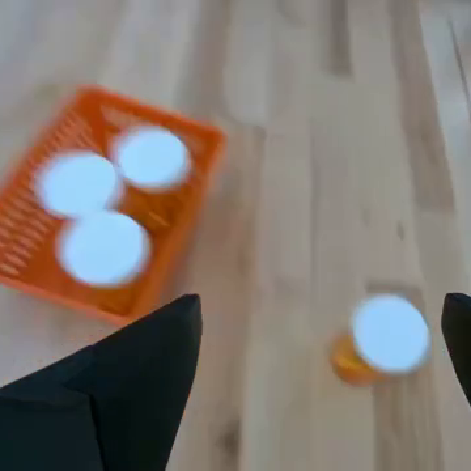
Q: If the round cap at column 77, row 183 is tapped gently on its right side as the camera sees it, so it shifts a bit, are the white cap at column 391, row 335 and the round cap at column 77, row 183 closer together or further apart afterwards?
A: further apart
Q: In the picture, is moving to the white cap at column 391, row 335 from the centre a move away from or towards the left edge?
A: away from
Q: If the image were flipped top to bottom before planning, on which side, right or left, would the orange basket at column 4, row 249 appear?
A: left
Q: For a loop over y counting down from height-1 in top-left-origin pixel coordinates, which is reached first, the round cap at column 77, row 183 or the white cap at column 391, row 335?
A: the white cap
